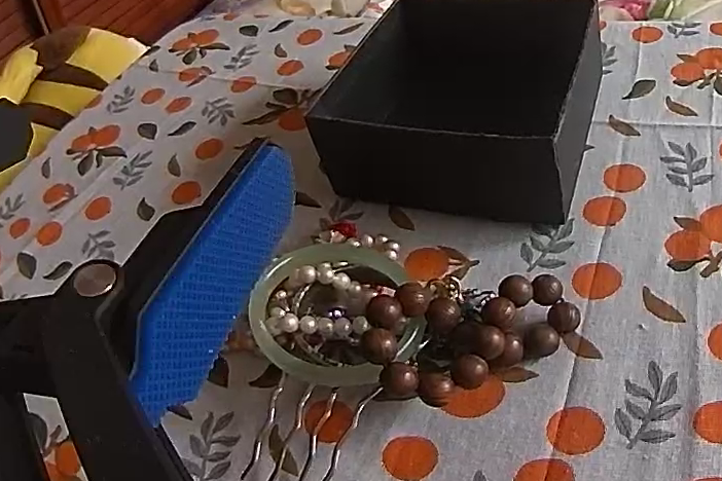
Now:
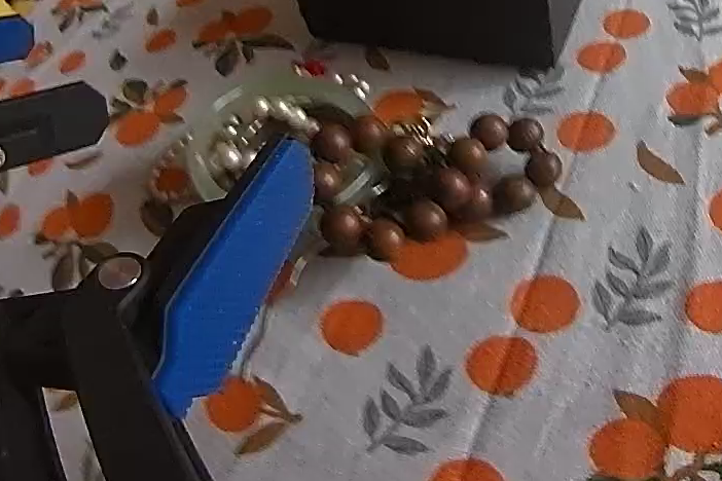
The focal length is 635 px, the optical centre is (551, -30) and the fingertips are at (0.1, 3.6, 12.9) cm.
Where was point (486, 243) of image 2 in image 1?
[520, 382]
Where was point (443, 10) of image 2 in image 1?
[463, 180]
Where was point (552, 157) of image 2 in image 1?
[571, 307]
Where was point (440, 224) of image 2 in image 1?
[483, 373]
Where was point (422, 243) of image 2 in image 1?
[468, 388]
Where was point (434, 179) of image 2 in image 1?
[475, 335]
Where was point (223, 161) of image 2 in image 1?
[282, 326]
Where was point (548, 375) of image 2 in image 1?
out of view
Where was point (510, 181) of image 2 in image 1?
[536, 329]
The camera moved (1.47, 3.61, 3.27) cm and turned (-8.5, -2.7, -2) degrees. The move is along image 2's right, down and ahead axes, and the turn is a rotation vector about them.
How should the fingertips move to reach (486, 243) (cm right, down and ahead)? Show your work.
In image 1: (520, 382)
Lens distortion: too large to triangulate
Estimated depth ≈ 19.8 cm
Right of the camera ≈ -2.2 cm
Down from the camera ≈ 9.1 cm
From the fingertips = (right, down, depth) - fingertips = (-2.2, 9.1, 19.8) - (0.1, 3.6, 12.9) = (-2.3, 5.5, 6.9) cm
Between the fingers? no
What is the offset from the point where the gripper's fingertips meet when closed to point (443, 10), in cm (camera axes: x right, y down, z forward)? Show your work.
In image 1: (463, 180)
Lens distortion: too large to triangulate
Estimated depth ≈ 26.1 cm
Right of the camera = (x - centre x) × depth / focal length = (443 - 551) × 26.1 / 635 = -4.4 cm
Down from the camera = (y - centre y) × depth / focal length = (10 - (-30)) × 26.1 / 635 = 1.6 cm
From the fingertips = (right, down, depth) - fingertips = (-4.4, 1.6, 26.1) - (0.1, 3.6, 12.9) = (-4.5, -2.0, 13.2) cm
Between the fingers? no
